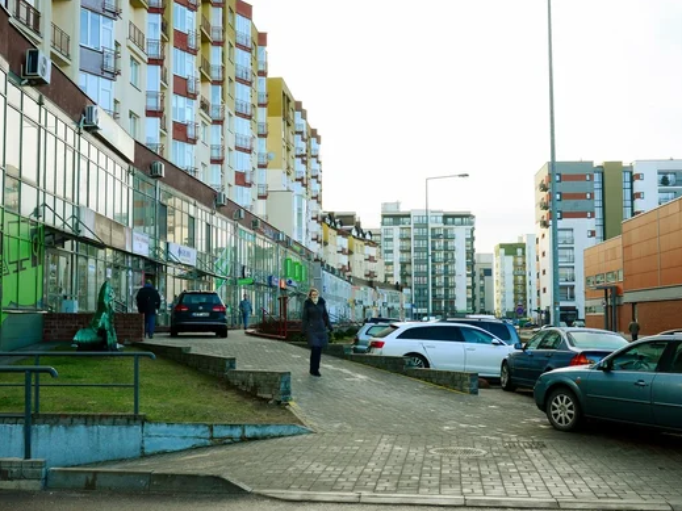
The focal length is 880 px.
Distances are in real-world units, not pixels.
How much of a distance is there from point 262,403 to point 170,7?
38.4m

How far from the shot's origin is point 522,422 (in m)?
13.5

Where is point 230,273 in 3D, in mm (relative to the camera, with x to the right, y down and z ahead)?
(-6904, 1151, 55127)

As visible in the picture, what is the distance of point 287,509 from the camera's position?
7878 mm

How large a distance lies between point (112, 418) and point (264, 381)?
3317 mm

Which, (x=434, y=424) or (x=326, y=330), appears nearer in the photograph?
(x=434, y=424)

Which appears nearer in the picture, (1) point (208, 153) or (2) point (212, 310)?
(2) point (212, 310)

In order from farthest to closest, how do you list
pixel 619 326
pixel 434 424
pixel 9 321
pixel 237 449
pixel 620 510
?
pixel 619 326
pixel 9 321
pixel 434 424
pixel 237 449
pixel 620 510

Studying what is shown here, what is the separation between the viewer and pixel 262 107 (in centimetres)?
7422

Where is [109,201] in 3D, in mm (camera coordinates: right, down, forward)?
(-8913, -2075, 33907)

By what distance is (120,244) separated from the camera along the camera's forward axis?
34.1m

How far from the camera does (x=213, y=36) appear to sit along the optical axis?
5719 cm

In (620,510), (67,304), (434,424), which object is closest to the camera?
(620,510)

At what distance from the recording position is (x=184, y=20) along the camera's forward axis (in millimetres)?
49340

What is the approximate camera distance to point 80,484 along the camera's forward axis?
29.3 ft

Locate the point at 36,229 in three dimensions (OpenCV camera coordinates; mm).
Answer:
(-8512, -733, 24537)

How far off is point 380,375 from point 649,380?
28.0 ft

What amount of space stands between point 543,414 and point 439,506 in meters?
7.15

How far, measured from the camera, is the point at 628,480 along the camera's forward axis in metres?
8.97

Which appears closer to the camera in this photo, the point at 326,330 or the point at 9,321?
the point at 326,330

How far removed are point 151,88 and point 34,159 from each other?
834 inches

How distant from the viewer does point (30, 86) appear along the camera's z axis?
23.6m

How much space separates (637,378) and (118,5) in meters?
33.2
